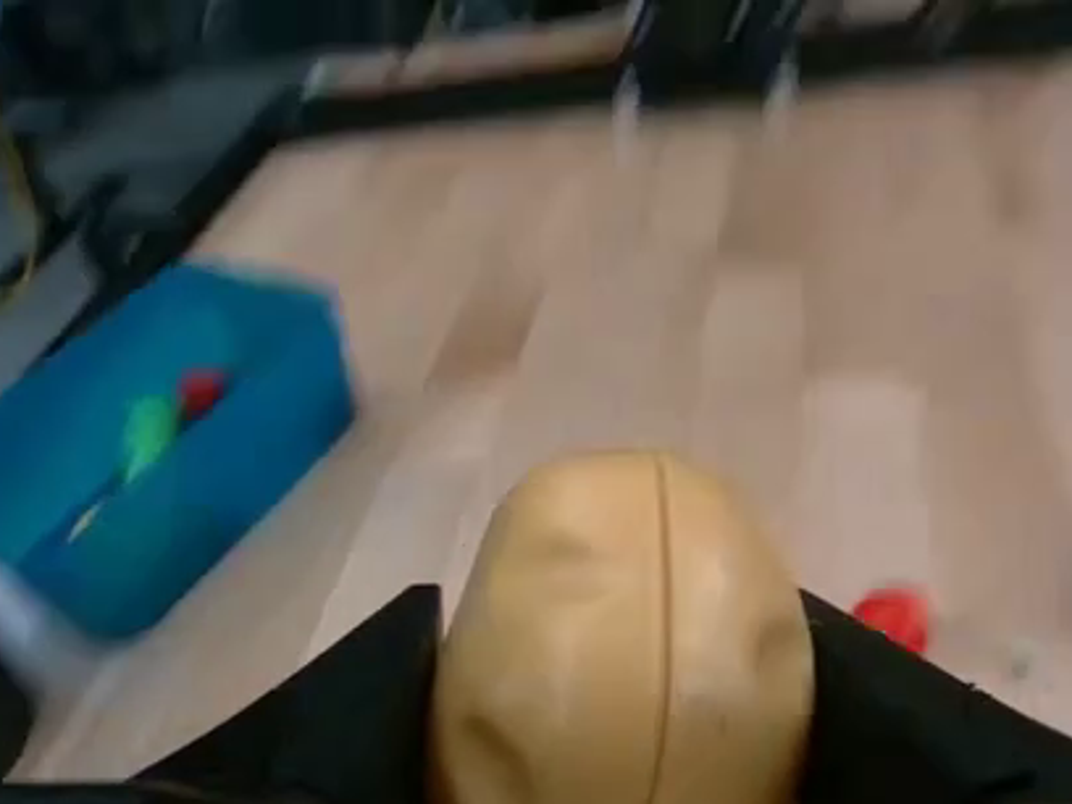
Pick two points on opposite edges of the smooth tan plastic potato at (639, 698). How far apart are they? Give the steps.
Real size ≈ 3.6 cm
Opposite edges: (434, 698), (810, 698)
Apparent size = 810 − 434 = 376 px
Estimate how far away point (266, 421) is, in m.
0.383
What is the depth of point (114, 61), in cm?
370.4
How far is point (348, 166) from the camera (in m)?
0.665
